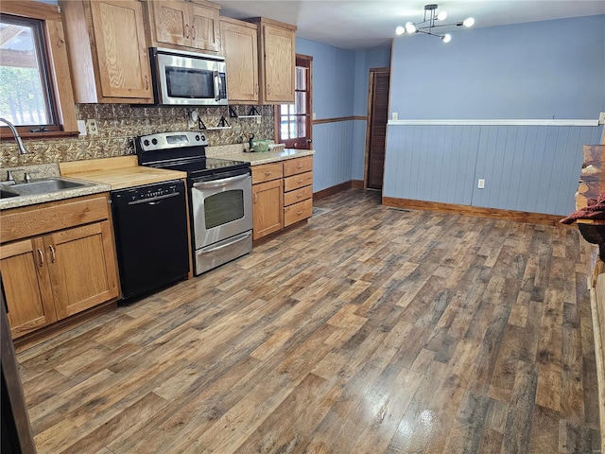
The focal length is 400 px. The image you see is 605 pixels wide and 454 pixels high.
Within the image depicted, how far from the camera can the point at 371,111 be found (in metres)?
6.41

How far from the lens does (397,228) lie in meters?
4.63

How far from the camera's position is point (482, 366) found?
215cm

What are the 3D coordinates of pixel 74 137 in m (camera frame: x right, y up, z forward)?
(-1.64, 0.64, 2.84)

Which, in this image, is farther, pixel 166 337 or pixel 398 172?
pixel 398 172

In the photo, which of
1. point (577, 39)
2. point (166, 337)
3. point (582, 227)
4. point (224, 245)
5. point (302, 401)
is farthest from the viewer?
point (577, 39)

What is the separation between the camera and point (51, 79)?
270cm

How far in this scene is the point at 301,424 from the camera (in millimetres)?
1756

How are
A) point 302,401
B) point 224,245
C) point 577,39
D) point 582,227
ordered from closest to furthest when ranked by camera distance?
point 582,227
point 302,401
point 224,245
point 577,39

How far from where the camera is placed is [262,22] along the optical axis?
12.9 feet

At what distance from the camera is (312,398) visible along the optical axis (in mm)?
1911

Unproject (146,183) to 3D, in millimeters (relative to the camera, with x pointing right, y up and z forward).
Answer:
(-1075, 296, 2717)

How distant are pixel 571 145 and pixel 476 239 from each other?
1565 mm

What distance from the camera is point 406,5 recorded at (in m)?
3.58

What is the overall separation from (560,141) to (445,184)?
134cm

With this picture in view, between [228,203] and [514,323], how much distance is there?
237 cm

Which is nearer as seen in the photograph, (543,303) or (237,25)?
(543,303)

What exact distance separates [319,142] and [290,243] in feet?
7.49

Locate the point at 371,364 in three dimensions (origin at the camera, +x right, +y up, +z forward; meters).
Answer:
(0.38, -0.76, 2.17)

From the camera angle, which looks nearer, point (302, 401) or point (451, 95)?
point (302, 401)

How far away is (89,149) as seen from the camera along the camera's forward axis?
9.63ft

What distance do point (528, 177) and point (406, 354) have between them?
11.4ft

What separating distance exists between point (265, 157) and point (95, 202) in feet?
6.02
